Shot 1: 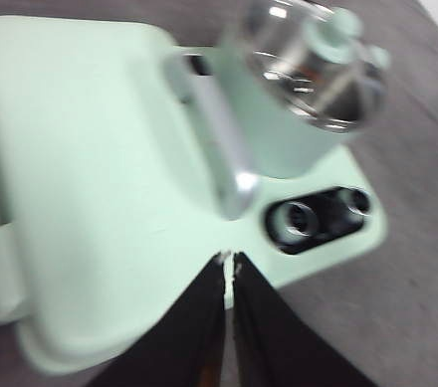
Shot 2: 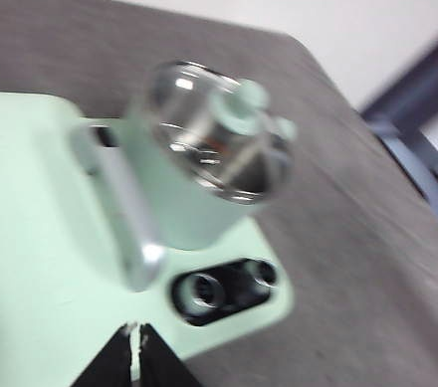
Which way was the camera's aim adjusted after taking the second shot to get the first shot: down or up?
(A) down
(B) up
A
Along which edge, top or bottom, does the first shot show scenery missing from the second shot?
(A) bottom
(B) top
A
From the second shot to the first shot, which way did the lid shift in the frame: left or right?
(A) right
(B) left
A
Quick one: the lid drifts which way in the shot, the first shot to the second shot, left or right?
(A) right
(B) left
B
